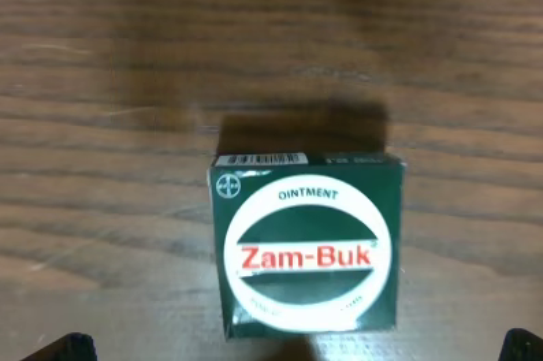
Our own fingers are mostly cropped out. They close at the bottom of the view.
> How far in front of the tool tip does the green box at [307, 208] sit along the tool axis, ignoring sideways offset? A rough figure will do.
That'd be 6 centimeters.
